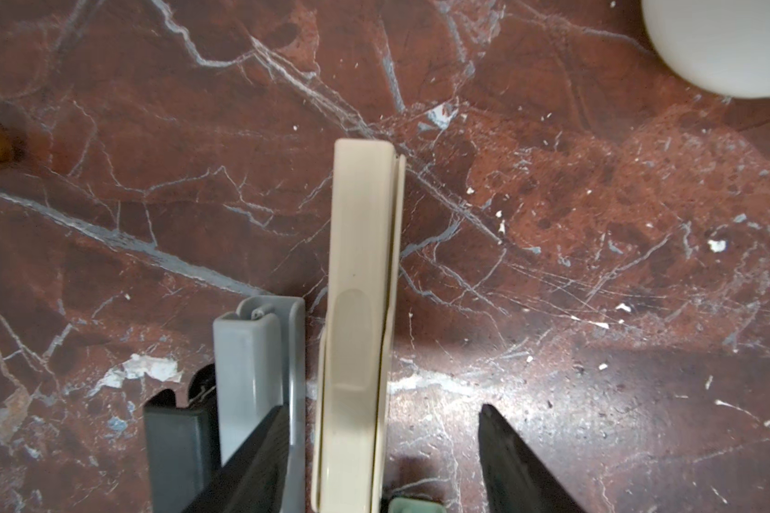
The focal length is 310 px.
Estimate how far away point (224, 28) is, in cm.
14.1
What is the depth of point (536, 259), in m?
0.13
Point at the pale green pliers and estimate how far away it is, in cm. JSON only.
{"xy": [414, 509], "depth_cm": 14.7}
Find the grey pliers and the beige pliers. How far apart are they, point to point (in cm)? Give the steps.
Grey pliers: at (249, 381), depth ≈ 11.3 cm
Beige pliers: at (361, 308), depth ≈ 10.8 cm
Offset across the image ≈ 4.9 cm
Depth offset = 11.3 - 10.8 = 0.5 cm
Total distance = √(offset across the image² + depth offset²) = √(4.9² + 0.5²) = 4.9 cm
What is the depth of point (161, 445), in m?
0.12
